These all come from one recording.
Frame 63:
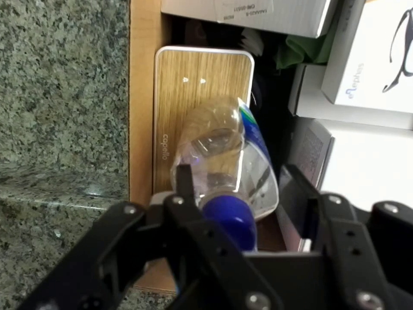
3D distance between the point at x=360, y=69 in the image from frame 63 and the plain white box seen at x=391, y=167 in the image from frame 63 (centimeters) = 9
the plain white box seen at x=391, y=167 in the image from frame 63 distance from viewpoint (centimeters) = 28
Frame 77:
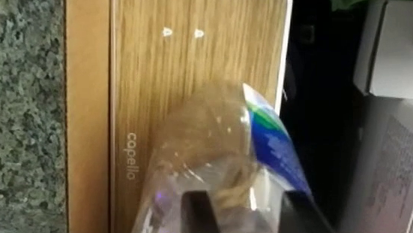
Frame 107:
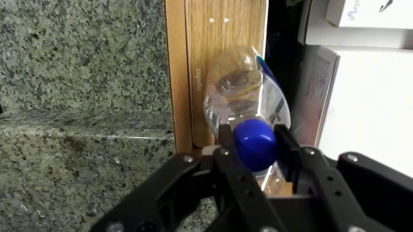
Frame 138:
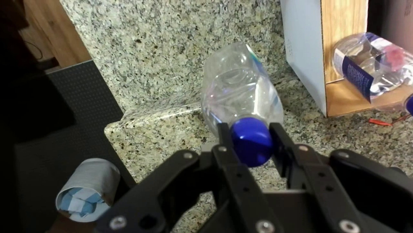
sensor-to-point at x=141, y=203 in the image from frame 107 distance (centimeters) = 9
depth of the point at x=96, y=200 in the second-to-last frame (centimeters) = 50
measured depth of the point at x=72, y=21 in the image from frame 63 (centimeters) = 45
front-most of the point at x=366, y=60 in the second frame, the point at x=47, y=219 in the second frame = point at x=366, y=60 in the second frame
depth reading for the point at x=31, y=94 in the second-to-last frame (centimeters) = 54
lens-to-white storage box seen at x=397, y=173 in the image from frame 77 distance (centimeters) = 30
